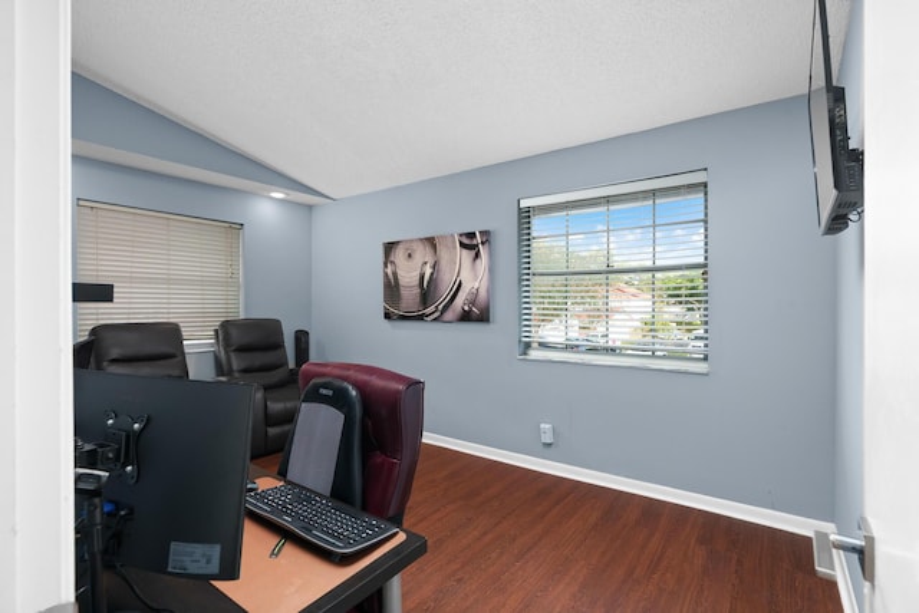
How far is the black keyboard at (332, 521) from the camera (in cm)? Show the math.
Edges: (249, 492), (376, 546)
Physical size ≈ 33.8 cm
Apparent size = √((376 - 249)² + (546 - 492)²) = 138 px
Focal length ≈ 430 px
Depth = focal length × physical size / apparent size = 430 × 33.8 / 138 = 105.3 cm
